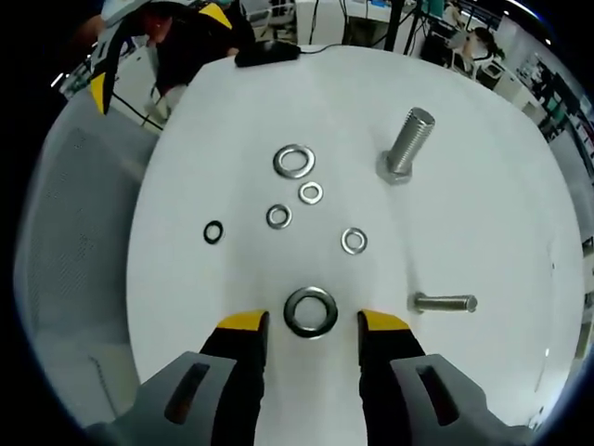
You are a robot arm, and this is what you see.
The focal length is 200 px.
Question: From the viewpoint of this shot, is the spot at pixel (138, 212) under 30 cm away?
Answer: yes

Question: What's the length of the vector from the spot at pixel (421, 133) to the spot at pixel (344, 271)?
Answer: 10.5 cm

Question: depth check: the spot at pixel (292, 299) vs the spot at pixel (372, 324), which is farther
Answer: the spot at pixel (292, 299)

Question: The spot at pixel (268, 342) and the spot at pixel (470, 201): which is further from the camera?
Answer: the spot at pixel (470, 201)

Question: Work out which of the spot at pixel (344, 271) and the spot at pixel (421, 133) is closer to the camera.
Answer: the spot at pixel (421, 133)

